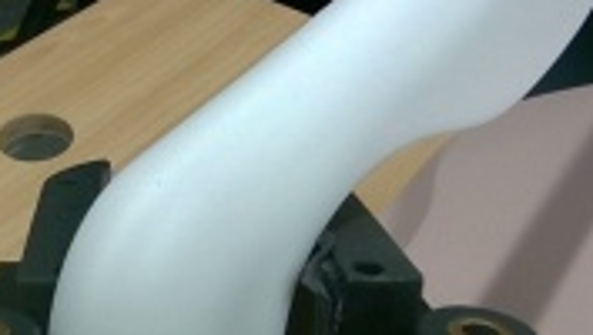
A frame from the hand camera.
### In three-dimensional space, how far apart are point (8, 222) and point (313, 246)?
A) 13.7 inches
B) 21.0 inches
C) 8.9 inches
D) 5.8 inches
A

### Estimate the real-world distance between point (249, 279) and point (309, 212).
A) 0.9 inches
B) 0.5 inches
B

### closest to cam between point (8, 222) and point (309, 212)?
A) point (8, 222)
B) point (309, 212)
B

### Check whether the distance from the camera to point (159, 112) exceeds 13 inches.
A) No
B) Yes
B

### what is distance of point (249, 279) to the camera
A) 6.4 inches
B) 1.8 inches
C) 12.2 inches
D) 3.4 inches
D

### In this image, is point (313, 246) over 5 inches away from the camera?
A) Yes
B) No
B

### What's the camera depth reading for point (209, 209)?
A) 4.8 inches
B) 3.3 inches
B

